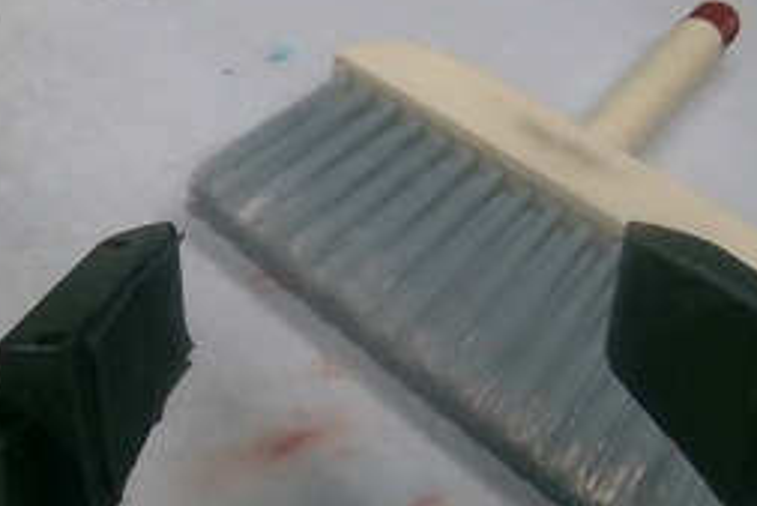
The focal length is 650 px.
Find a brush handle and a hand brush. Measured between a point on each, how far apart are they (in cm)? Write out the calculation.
Brush handle: at (665, 76), depth ≈ 25.1 cm
Hand brush: at (423, 199), depth ≈ 17.5 cm
Gap across the image ≈ 11.6 cm
Depth gap = 25.1 − 17.5 = 7.6 cm
Total distance = √(gap across the image² + depth gap²) = √(11.6² + 7.6²) = 13.9 cm
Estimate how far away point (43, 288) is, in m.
0.159
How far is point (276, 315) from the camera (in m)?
0.163
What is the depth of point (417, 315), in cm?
15.6
